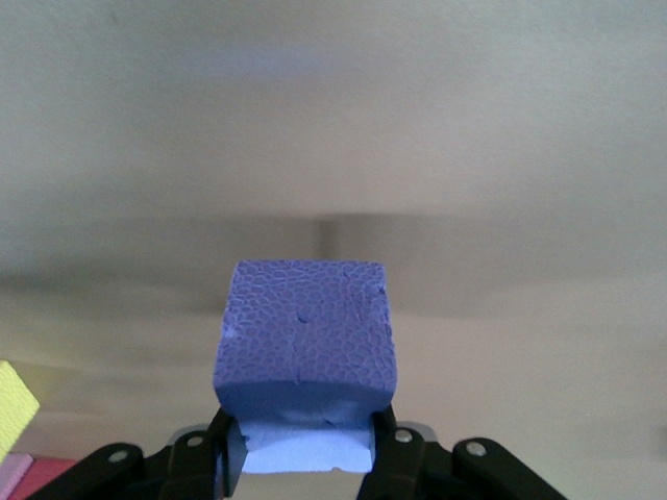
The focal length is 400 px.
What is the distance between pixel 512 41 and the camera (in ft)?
0.496

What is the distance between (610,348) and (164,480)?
0.872 ft

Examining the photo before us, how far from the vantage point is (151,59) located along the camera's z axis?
6.32 inches

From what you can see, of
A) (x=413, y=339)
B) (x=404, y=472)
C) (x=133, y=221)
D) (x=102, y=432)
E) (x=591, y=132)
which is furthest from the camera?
(x=102, y=432)

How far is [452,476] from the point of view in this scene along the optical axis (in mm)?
104

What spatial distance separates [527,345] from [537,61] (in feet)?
0.566

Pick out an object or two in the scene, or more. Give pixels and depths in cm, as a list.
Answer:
- purple block [305, 333]: 13.3 cm

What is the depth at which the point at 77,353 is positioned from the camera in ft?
0.927

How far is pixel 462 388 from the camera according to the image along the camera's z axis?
287 millimetres

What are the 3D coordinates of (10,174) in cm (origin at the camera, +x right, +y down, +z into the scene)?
(-15.9, -3.8, 19.6)

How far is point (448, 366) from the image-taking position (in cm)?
27.2

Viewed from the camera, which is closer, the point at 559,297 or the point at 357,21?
the point at 357,21

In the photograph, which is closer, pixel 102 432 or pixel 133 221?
pixel 133 221

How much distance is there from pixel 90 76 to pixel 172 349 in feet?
0.582

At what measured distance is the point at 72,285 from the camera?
0.790ft

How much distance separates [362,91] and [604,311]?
0.192 m

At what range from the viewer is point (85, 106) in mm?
173

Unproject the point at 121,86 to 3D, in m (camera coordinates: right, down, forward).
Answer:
(-0.090, -0.069, 0.168)
